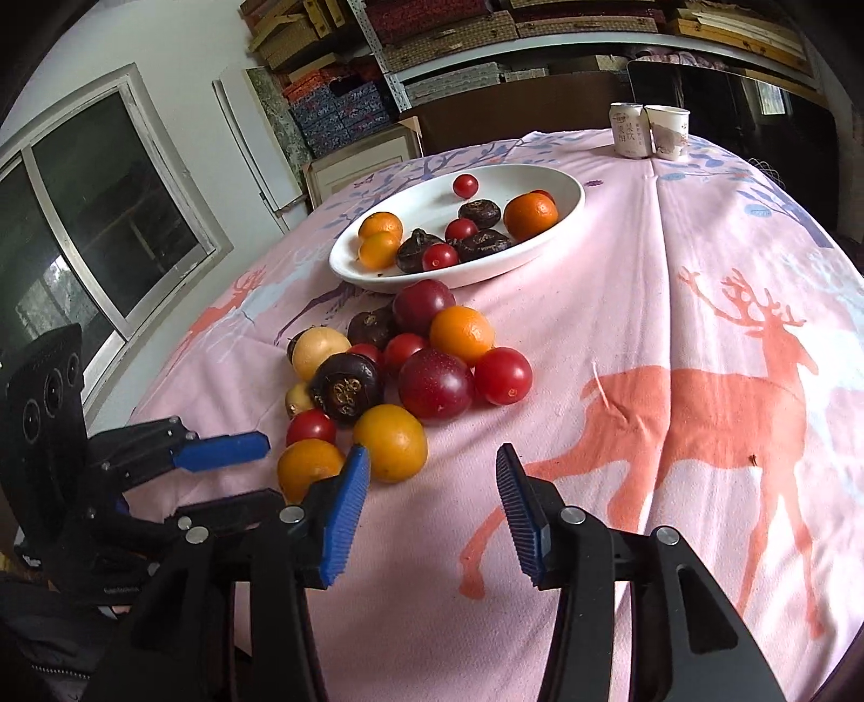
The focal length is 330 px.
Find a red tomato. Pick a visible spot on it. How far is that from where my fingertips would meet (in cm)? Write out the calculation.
Where the fingertips would meet: at (437, 460), depth ≈ 12.9 cm
Red tomato: at (502, 371), depth ≈ 15.7 cm
Ahead = object depth - fingertip depth = 15.7 - 12.9 = 2.8 cm
Right of the fingertips ≈ 3.1 cm
Down from the fingertips ≈ -3.5 cm
Distance = √(ahead² + right² + down²) = √(2.8² + 3.1² + (-3.5)²) = 5.4 cm
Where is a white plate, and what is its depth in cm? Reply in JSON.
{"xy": [427, 206], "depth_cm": 38.1}
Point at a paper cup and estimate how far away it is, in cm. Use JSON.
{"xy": [673, 140], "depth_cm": 30.2}
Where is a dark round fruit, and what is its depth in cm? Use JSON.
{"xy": [346, 386], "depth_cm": 17.6}
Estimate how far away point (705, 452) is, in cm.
10.6
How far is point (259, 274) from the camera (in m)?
0.478
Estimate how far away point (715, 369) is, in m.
0.130
